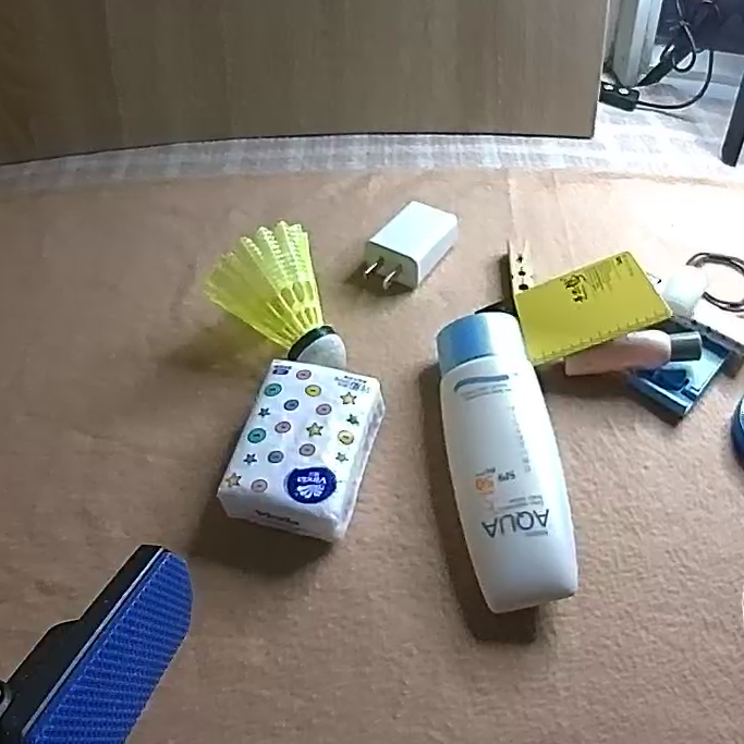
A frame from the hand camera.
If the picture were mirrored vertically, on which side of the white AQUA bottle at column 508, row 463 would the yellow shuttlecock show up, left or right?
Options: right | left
left
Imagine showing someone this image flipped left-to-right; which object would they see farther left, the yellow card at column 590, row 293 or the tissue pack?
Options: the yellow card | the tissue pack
the yellow card
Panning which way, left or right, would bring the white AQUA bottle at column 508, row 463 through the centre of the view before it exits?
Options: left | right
right
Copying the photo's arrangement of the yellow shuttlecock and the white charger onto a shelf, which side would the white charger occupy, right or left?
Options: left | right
right
